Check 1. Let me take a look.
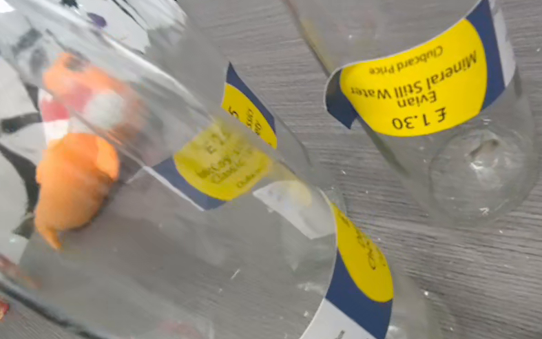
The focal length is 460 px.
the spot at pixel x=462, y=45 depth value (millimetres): 152
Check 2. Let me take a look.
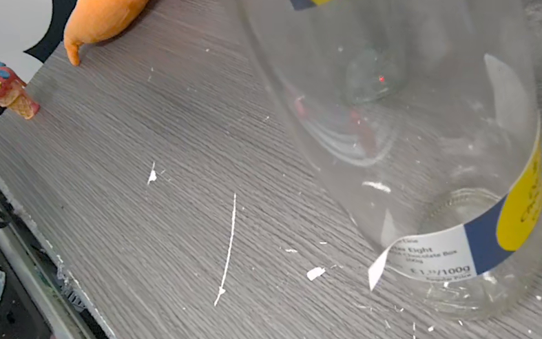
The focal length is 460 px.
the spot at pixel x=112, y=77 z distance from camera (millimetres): 517
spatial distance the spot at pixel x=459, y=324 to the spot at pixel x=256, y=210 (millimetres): 154
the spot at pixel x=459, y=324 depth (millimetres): 203
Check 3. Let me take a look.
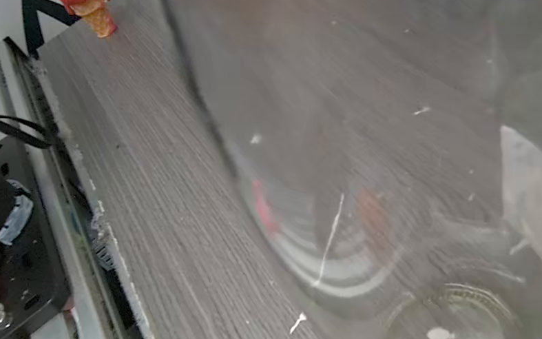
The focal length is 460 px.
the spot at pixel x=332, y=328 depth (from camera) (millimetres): 208
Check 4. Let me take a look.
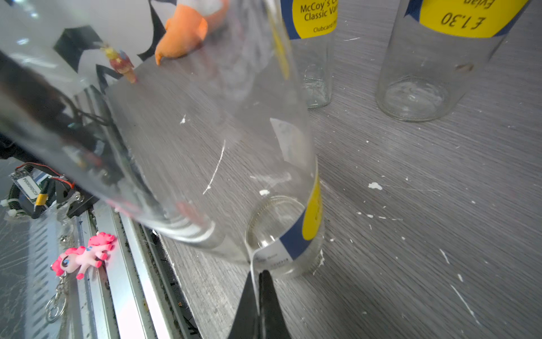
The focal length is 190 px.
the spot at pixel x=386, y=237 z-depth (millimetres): 150
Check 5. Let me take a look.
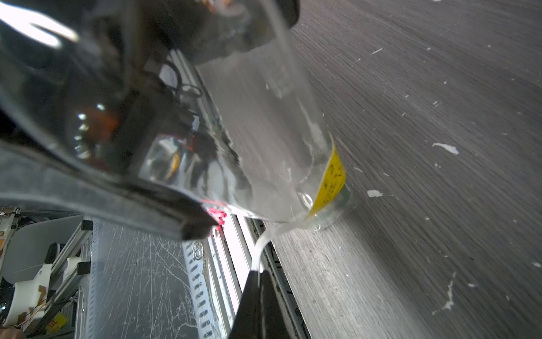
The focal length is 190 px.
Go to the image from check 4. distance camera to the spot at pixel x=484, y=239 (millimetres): 133
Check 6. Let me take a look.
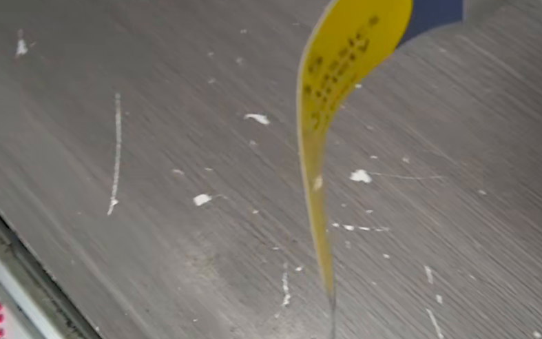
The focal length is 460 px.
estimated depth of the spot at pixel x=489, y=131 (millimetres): 234
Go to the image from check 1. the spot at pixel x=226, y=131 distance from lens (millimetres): 130
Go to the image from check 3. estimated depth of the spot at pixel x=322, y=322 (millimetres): 213
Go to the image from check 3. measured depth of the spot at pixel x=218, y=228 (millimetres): 283
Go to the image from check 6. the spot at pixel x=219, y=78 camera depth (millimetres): 313
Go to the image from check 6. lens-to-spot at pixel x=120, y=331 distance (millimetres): 321
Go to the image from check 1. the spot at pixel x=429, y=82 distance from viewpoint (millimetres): 157
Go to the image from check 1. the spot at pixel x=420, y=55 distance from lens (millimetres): 151
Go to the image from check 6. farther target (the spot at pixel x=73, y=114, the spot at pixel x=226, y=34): spot at pixel x=73, y=114
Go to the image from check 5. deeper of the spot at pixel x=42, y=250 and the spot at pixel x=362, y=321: spot at pixel x=42, y=250
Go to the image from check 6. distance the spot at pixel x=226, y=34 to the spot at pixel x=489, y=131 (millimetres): 173
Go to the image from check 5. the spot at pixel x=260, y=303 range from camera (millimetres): 71
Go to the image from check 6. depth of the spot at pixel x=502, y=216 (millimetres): 225
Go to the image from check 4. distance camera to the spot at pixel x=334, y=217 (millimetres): 167
